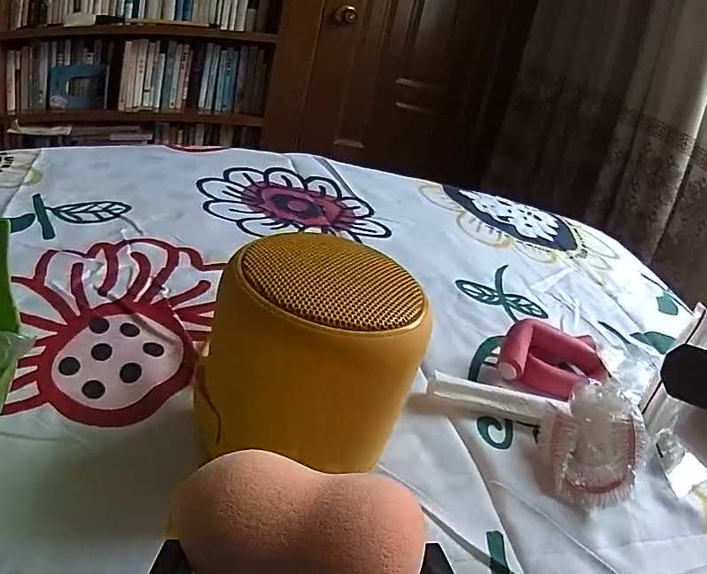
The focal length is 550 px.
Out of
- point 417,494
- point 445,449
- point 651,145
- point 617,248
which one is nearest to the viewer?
point 417,494

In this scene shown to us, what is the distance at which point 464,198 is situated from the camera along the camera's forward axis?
0.556 metres

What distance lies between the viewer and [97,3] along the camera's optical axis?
1.262 metres

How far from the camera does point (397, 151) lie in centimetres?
189.2

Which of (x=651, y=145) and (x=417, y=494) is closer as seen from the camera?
(x=417, y=494)

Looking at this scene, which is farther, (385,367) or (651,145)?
(651,145)

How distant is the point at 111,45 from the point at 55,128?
0.284m

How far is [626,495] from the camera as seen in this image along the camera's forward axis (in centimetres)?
21.6

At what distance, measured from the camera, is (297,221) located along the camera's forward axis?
410mm

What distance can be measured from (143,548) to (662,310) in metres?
0.502

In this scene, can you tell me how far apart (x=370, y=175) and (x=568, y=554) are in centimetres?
40.9

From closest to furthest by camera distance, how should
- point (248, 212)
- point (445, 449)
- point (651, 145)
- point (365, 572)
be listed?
1. point (365, 572)
2. point (445, 449)
3. point (248, 212)
4. point (651, 145)

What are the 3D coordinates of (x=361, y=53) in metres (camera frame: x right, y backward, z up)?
(0.043, -1.705, 0.785)

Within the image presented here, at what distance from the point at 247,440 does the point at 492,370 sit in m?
0.173

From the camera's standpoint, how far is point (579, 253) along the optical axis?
537mm

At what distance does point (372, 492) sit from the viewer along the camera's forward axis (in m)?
0.098

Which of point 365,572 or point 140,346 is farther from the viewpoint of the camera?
point 140,346

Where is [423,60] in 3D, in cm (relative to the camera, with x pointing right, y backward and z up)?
(25.3, -177.9, 79.7)

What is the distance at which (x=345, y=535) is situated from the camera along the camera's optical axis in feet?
0.290

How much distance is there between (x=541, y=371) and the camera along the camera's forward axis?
0.292 m

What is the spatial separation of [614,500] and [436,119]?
1811 millimetres

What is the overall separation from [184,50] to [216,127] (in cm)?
26.0

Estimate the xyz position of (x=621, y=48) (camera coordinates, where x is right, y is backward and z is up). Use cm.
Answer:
(78.8, -137.0, 74.6)
